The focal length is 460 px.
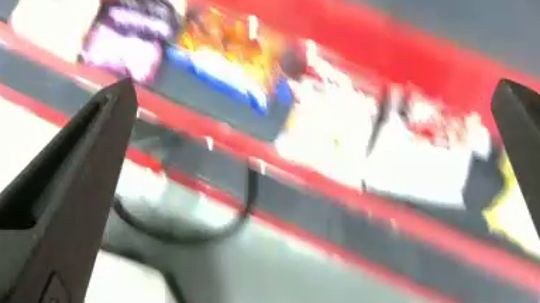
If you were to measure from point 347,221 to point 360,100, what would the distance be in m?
0.468

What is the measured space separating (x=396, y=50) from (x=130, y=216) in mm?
1005

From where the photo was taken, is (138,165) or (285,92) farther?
(138,165)

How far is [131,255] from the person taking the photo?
1.134m

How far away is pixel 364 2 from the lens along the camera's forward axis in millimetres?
248

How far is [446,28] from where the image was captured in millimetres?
246

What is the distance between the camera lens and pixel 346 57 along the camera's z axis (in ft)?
0.902

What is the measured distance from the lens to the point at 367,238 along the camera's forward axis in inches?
40.60

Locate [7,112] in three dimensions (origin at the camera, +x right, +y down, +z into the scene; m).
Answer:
(-0.663, -0.100, 1.157)

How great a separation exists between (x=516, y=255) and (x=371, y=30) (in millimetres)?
516

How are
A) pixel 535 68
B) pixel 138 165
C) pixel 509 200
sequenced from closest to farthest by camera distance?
pixel 535 68 < pixel 509 200 < pixel 138 165

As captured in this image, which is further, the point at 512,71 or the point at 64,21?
the point at 64,21

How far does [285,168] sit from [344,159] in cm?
8.8

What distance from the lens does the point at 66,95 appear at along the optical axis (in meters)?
1.081

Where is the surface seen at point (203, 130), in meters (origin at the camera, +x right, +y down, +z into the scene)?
(-0.099, -0.031, 0.684)

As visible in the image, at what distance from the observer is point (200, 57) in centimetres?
65.2

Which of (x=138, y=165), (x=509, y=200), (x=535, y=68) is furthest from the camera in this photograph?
(x=138, y=165)

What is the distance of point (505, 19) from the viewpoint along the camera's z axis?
0.811ft

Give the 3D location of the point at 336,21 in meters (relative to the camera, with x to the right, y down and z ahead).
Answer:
(0.038, -0.075, 0.261)

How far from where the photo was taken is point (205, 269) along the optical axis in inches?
44.25

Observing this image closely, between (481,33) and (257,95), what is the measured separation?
42.5 cm

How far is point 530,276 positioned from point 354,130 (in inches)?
12.55

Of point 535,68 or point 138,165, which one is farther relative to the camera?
point 138,165
